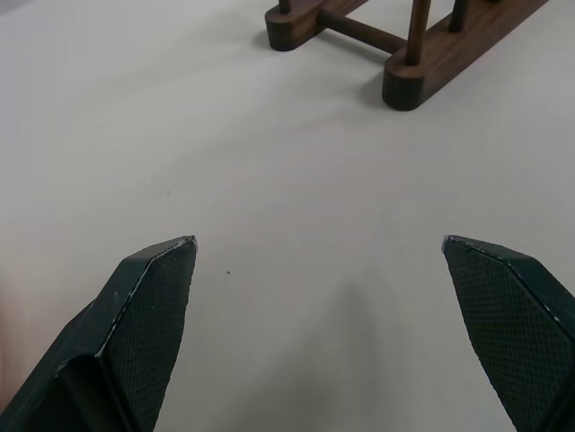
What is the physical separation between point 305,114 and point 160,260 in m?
0.147

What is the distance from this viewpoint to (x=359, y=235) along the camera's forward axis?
5.91 inches

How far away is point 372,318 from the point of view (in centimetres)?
12.9

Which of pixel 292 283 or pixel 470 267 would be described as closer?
pixel 470 267

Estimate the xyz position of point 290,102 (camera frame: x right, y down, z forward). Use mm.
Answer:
(2, -68, 211)

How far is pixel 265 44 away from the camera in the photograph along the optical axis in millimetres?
251

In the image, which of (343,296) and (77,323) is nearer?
(77,323)

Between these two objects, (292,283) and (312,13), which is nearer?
(292,283)

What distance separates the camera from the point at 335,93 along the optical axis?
0.210 metres

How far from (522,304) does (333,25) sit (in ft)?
0.688

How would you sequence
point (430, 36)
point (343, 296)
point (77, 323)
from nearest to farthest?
point (77, 323), point (343, 296), point (430, 36)

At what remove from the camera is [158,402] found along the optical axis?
72 millimetres

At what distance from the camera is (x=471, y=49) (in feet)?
0.642

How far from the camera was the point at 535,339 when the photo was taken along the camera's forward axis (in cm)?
6.5

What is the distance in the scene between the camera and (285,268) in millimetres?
145

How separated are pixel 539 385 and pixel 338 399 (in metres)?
0.067

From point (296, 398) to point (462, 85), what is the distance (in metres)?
0.187

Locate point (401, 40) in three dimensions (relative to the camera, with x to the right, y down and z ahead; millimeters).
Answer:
(63, -99, 196)

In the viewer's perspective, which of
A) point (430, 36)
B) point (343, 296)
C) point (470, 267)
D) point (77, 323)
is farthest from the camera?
point (430, 36)

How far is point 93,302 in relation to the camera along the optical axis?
6.4 cm

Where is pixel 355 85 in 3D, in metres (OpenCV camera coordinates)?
(0.040, -0.079, 0.211)
